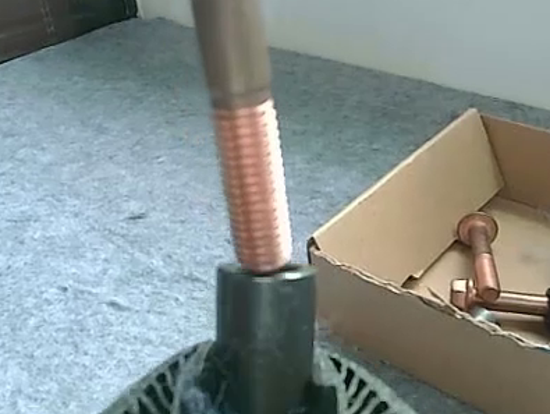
<question>How far is the stiff sleeve located at (261, 325) away from the surface at (43, 18), in inches? Digits only.</question>
<answer>27.1</answer>
<question>Distance of the stiff sleeve located at (261, 325) from the lens, in inches? Digits only.</question>
<answer>4.1</answer>
<question>Depth check: is the surface at (422, 38) in front of the surface at (7, 53) from the camera's point of view? Write 1 for yes and 0 for no.</question>
<answer>1</answer>
<question>Find which of the surface at (32, 402) and the surface at (439, 205) lies farther from the camera.</question>
<answer>surface at (439, 205)</answer>
